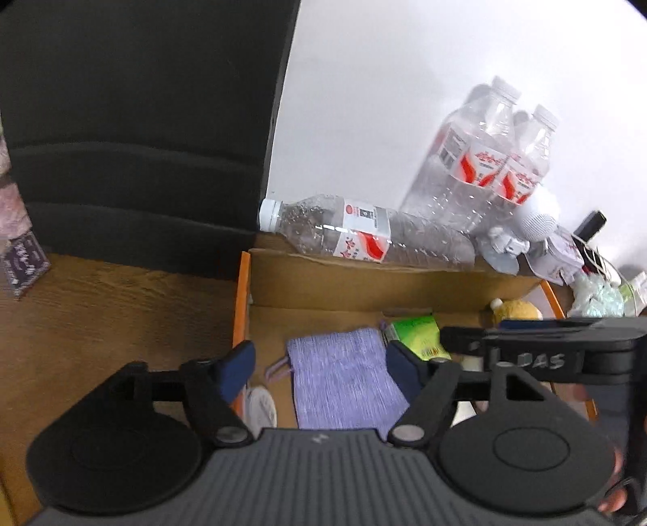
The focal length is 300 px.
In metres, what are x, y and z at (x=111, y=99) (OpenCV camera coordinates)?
(-0.137, -0.112, 0.137)

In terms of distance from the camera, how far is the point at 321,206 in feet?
0.898

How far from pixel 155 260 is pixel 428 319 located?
260 millimetres

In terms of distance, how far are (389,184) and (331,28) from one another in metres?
0.199

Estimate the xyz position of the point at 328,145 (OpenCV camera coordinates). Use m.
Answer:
(0.006, -0.138, 0.311)

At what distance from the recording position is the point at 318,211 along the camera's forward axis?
0.888ft

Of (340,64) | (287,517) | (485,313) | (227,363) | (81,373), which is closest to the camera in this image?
(287,517)

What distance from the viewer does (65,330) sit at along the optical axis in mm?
193

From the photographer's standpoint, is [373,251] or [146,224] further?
[373,251]

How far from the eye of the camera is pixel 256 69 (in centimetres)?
13.6

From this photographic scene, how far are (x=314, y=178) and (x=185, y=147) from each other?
19.4 cm

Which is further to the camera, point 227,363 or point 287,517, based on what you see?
point 227,363

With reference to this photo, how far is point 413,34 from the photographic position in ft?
0.685

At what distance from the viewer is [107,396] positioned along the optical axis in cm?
6.6

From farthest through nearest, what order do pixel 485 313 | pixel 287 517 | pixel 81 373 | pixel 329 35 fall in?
pixel 485 313 → pixel 329 35 → pixel 81 373 → pixel 287 517

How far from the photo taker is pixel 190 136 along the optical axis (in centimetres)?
16.5

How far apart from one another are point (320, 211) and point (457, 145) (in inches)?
6.22

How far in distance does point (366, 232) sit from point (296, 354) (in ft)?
0.400

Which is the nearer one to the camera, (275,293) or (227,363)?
(227,363)

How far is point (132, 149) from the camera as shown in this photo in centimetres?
16.8

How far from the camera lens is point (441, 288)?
26.7 centimetres

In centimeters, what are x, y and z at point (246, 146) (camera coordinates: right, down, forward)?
(-4.7, -7.8, 17.4)

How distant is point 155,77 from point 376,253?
0.227 metres
